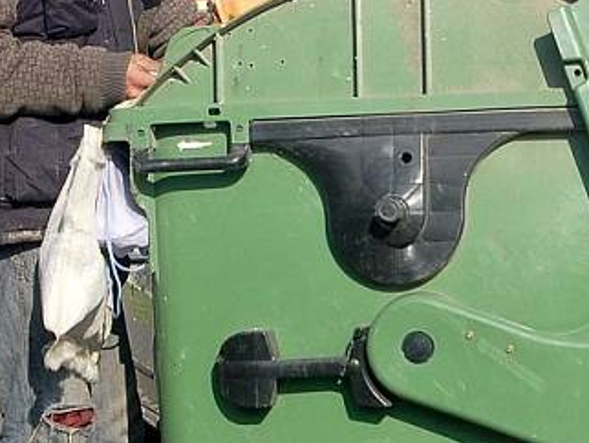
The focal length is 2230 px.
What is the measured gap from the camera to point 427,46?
4688mm

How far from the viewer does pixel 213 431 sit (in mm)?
4740

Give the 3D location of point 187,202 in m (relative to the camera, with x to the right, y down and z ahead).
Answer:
(-0.23, -0.04, 4.79)

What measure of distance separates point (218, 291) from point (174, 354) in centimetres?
17

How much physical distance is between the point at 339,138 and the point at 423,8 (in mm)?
329

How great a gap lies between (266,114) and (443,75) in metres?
0.39

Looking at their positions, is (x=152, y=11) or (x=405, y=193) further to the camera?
(x=152, y=11)

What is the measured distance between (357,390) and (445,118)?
596 millimetres

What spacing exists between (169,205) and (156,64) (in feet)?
2.09

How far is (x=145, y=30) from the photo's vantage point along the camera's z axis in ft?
19.2

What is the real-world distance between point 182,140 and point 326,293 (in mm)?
467

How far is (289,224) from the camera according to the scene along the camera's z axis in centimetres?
471

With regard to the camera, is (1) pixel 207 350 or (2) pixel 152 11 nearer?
(1) pixel 207 350

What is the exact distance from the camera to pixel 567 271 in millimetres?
4564

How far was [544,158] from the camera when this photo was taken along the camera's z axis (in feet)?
15.1

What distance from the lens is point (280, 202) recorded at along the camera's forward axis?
472 cm

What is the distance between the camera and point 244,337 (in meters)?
4.70

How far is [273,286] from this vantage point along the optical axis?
4.70 m

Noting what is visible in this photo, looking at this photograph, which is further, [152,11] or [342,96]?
[152,11]

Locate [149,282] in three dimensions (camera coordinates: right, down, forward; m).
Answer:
(-0.32, 0.14, 4.97)

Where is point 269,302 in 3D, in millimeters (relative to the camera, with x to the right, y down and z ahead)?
(-52, 172, 4704)
